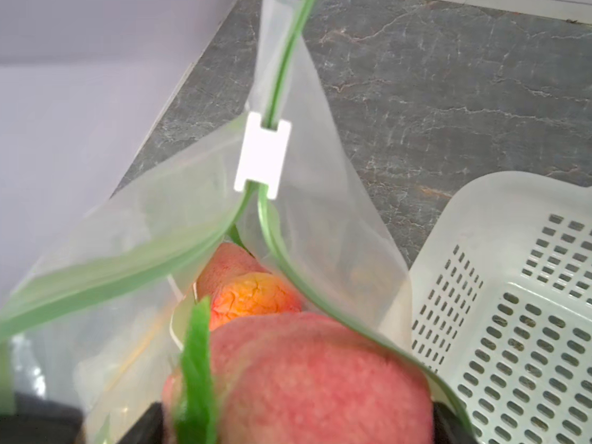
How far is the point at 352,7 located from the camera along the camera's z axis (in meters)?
0.452

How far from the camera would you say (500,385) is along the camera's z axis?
26.7 cm

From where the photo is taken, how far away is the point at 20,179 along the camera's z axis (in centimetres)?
49.8

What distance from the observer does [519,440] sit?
9.83 inches

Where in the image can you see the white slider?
[261,154]

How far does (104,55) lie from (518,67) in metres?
0.520

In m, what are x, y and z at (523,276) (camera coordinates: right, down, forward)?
(0.171, 0.039, 0.270)

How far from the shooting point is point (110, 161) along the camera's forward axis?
576 mm

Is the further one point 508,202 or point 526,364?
point 526,364

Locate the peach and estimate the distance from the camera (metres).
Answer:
(310, 427), 0.066 metres

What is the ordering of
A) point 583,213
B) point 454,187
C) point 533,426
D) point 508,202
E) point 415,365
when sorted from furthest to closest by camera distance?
point 454,187 → point 533,426 → point 508,202 → point 583,213 → point 415,365

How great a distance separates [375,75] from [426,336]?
279 mm

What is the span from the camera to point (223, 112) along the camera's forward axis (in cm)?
49.0

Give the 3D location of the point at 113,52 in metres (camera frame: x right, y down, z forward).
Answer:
(-0.265, -0.229, 0.515)

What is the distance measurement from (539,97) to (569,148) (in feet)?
0.174

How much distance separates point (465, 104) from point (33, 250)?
0.625 meters

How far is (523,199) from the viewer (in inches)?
8.36

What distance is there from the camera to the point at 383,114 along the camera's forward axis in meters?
0.385

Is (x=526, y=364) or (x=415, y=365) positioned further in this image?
(x=526, y=364)
